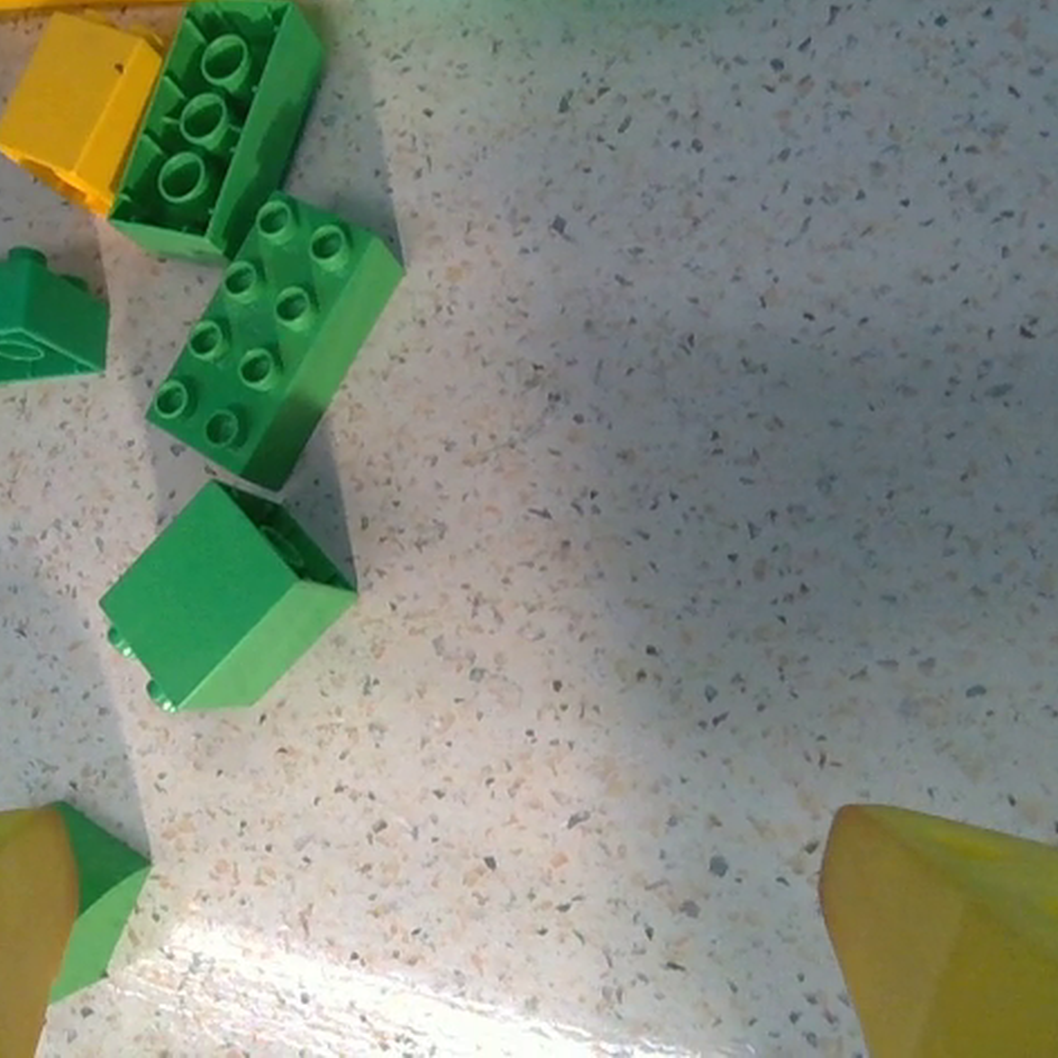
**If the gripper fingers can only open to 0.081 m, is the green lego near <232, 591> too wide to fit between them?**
No

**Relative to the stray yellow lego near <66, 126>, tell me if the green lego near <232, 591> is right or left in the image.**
Right

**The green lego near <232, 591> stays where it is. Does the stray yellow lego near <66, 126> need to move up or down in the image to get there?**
Down

